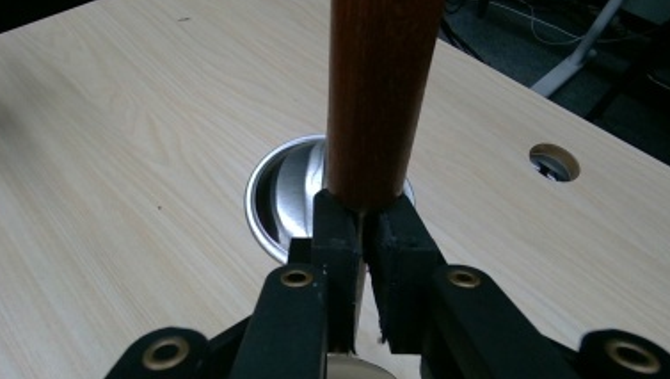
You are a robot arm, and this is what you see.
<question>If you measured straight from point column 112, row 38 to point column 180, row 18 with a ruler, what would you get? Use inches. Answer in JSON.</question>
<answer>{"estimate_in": 3.3}</answer>
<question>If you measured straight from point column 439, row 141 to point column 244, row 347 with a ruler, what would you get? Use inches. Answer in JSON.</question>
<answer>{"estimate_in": 14.3}</answer>
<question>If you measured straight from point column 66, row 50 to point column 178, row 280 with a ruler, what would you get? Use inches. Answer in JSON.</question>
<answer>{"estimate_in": 13.1}</answer>
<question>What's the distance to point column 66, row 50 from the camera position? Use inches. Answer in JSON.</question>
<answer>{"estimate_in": 17.1}</answer>
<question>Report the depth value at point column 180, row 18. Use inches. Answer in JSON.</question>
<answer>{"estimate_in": 19.1}</answer>
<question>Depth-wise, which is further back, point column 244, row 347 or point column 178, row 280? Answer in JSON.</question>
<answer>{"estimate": "point column 178, row 280"}</answer>
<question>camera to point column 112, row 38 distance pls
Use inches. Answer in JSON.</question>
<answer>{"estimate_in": 17.9}</answer>
